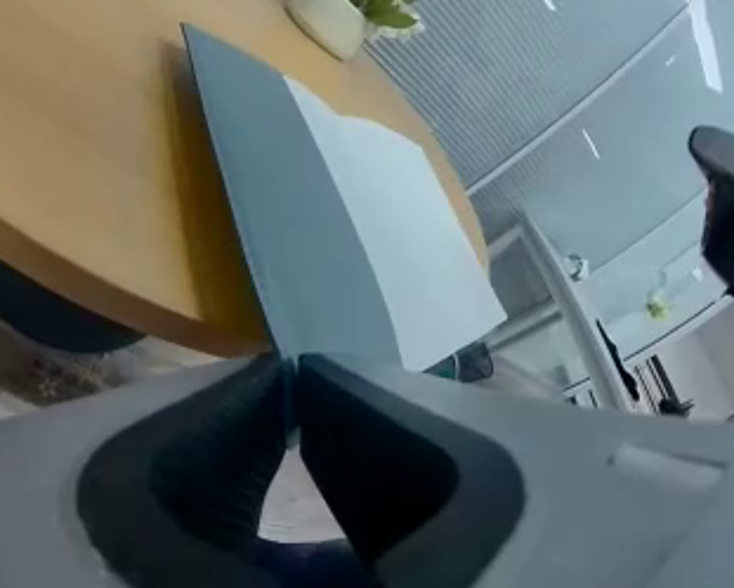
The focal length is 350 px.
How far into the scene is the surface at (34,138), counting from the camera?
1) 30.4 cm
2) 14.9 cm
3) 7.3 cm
3
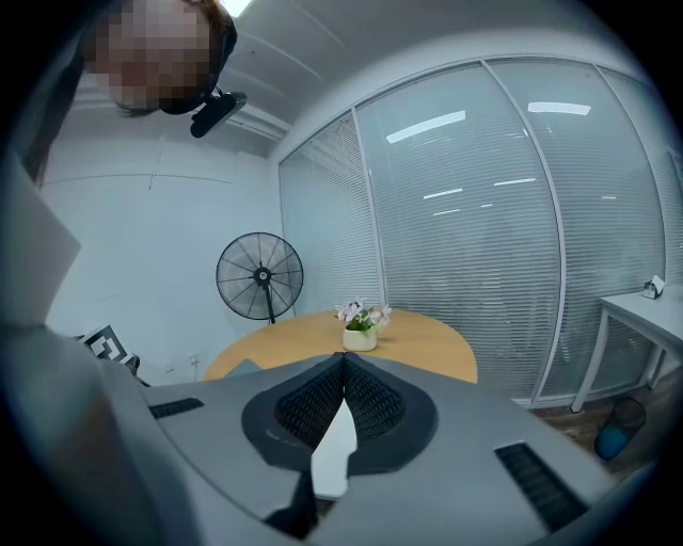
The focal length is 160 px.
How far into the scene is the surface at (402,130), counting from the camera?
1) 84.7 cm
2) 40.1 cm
1
